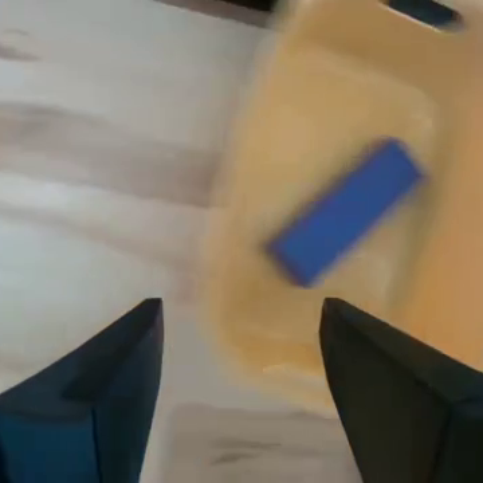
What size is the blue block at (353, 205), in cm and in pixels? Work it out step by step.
True size ≈ 7.9 cm
Opposite edges: (284, 268), (409, 155)
Size in the image = √((409 − 284)² + (268 − 155)²) = 169 px
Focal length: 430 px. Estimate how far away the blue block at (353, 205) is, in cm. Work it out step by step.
Distance from the camera = focal length × true size ÷ size in the image = 430 × 7.9 ÷ 169 = 20.1 cm
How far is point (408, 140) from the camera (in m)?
0.203
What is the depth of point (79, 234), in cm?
19.1
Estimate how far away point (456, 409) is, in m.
0.057
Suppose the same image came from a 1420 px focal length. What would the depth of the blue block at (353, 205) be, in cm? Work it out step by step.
Distance from the camera = focal length × true size ÷ size in the image = 1420 × 7.9 ÷ 169 = 66.4 cm
